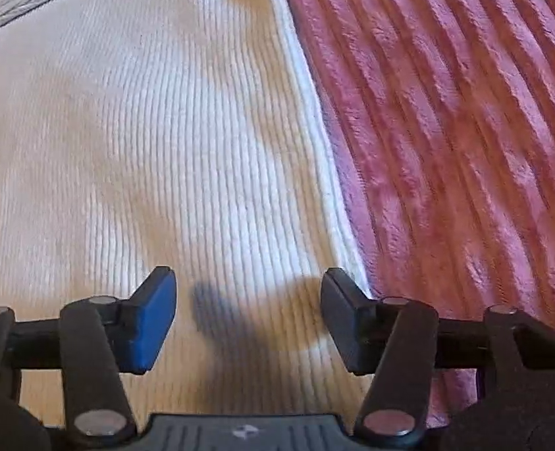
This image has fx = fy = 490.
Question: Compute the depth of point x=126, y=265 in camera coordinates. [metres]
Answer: Somewhere near 0.193 m.

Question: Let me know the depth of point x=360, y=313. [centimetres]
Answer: Roughly 10.7 cm.

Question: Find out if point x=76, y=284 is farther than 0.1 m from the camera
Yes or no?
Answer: Yes.

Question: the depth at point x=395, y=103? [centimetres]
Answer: It's 17.6 cm away.

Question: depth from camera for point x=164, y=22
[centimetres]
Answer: Estimated at 24.1 cm.

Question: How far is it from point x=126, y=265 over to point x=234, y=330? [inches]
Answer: Looks like 2.2 in.

